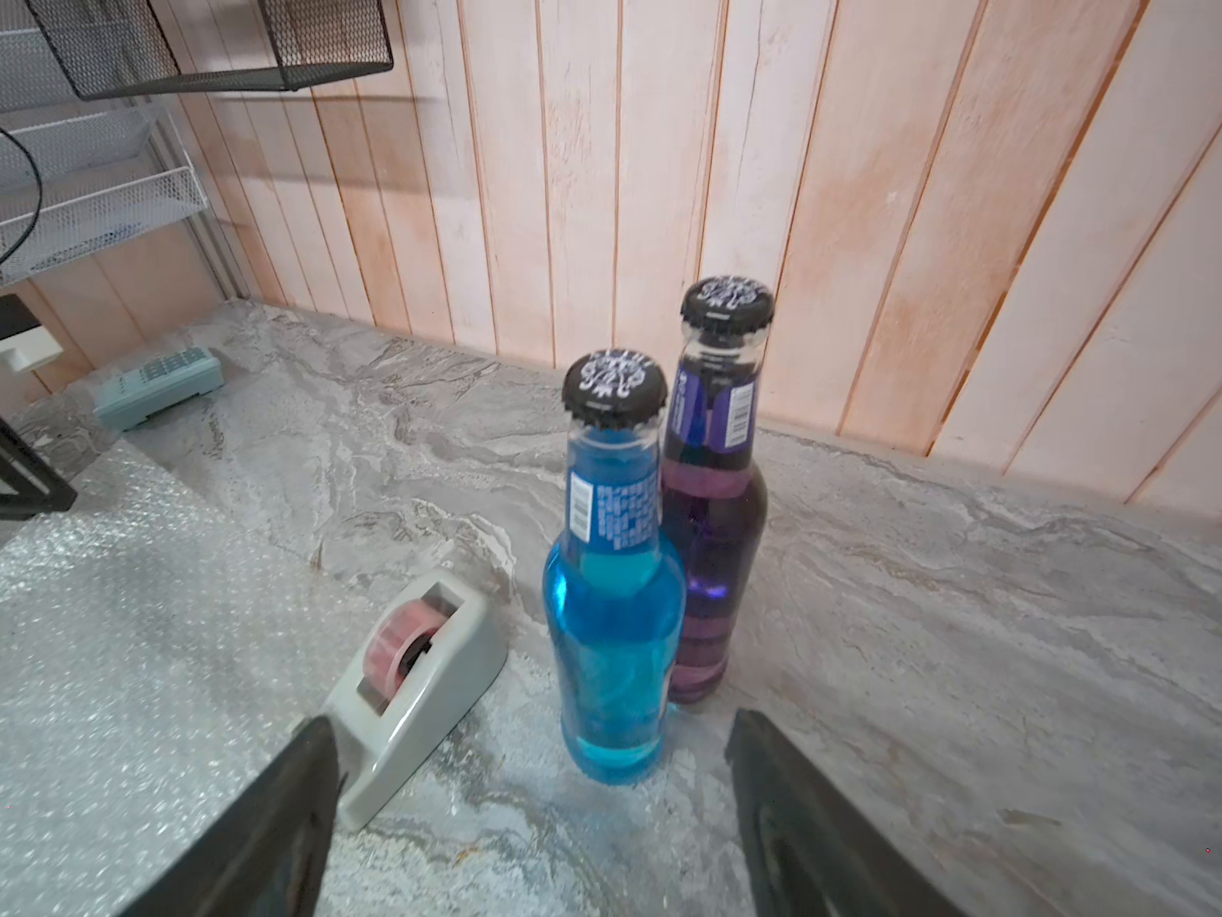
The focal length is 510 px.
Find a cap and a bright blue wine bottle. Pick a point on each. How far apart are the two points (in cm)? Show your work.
Cap: at (612, 380), depth ~ 13.5 cm
Bright blue wine bottle: at (612, 571), depth ~ 16.1 cm
Gap across the image ~ 5.3 cm
Depth gap = 16.1 - 13.5 = 2.6 cm
Distance = sqrt(gap across the image**2 + depth gap**2) = sqrt(5.3**2 + 2.6**2) = 5.9 cm
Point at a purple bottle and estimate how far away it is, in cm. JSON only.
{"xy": [715, 494], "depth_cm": 19.3}
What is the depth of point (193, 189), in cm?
66.9
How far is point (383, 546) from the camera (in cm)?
39.2
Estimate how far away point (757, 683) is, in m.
0.28
